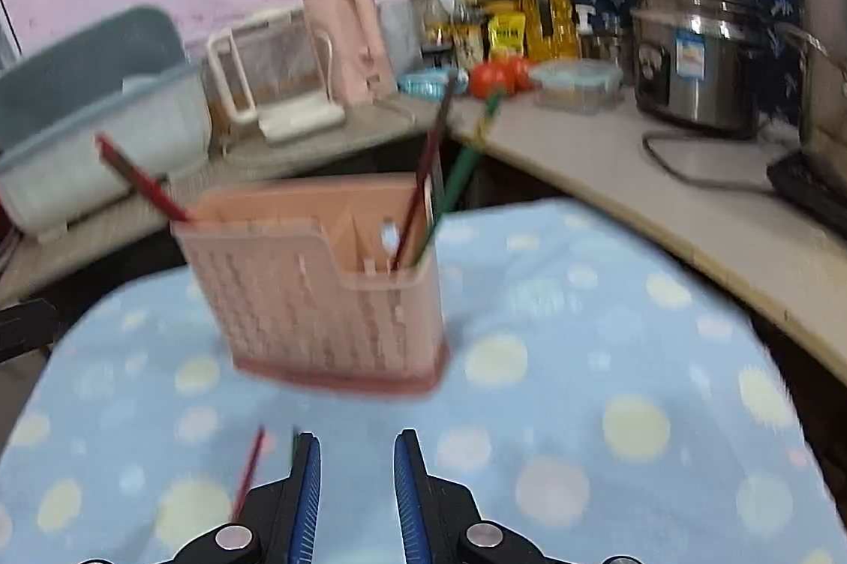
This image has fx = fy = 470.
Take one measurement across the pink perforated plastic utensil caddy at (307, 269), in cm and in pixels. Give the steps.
True span ≈ 15.8 cm
Edge pixels: (296, 181), (322, 386)
Span in the image = √((322 - 296)² + (386 - 181)²) = 207 px
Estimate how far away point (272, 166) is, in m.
0.631
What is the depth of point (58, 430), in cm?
38.8
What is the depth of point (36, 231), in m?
0.638
